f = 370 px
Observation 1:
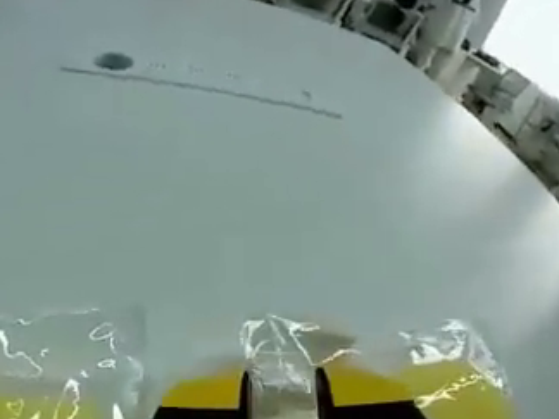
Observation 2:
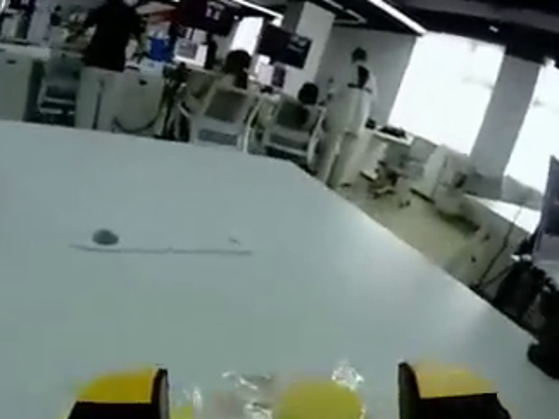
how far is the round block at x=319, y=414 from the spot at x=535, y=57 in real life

5371 millimeters

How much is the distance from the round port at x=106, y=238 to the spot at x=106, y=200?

128 millimeters

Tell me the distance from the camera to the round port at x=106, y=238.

497 millimeters

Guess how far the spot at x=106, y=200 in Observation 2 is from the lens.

598 millimeters

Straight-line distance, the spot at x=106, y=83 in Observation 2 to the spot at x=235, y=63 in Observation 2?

1038 millimeters

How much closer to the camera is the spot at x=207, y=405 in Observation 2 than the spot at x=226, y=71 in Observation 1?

83 millimeters

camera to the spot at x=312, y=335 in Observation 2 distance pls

450 millimeters

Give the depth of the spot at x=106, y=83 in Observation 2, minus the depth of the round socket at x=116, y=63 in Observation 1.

2186 millimeters

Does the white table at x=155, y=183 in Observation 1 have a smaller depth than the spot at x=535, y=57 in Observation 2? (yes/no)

Yes

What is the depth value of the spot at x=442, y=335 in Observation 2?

531 millimeters

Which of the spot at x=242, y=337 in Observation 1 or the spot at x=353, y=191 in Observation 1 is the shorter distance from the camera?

The spot at x=242, y=337 in Observation 1

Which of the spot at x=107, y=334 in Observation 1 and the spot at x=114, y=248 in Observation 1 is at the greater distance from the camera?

The spot at x=114, y=248 in Observation 1

